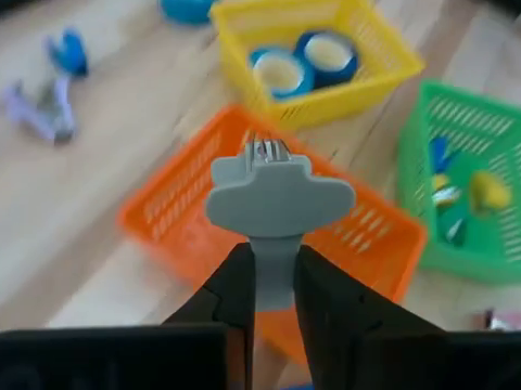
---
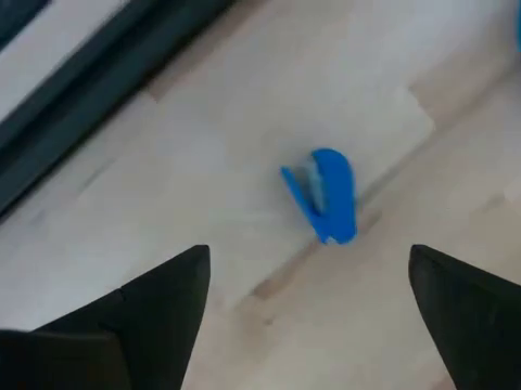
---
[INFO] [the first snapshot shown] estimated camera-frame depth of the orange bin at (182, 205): 23.6 centimetres
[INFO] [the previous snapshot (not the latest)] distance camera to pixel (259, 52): 30.6 centimetres
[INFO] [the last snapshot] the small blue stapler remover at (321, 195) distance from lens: 13.8 centimetres
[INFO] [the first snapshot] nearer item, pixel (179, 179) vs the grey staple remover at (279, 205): The grey staple remover at (279, 205)
